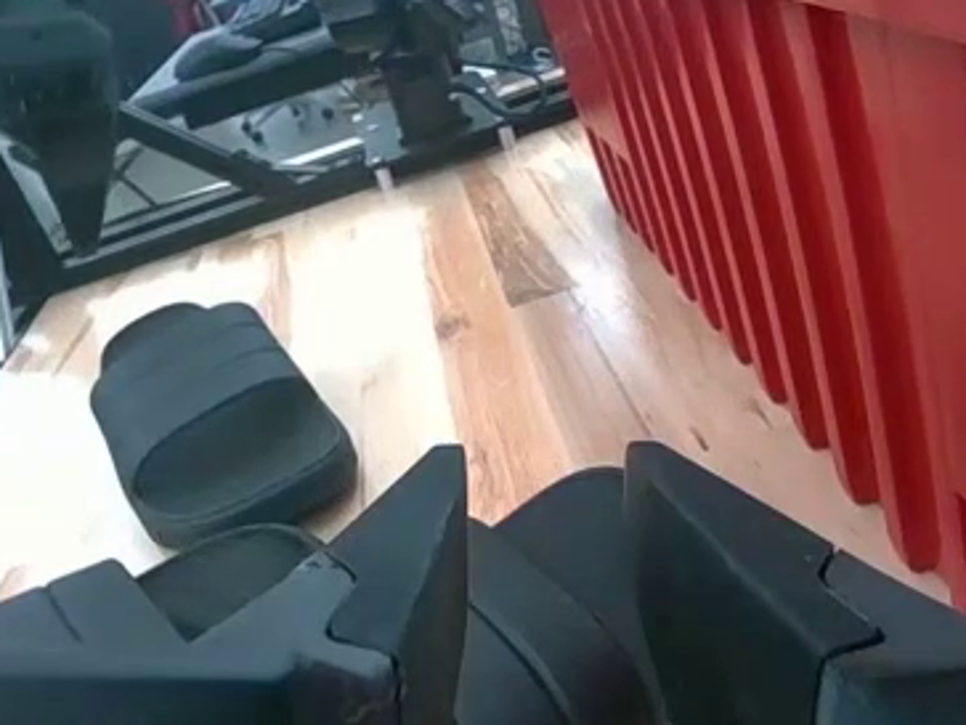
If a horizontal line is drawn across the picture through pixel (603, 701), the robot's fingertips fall above it.
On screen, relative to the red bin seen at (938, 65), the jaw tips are lower.
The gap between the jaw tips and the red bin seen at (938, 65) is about 9.4 cm.
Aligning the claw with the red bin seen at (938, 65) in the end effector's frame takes 6.6 cm right and 4.6 cm up.
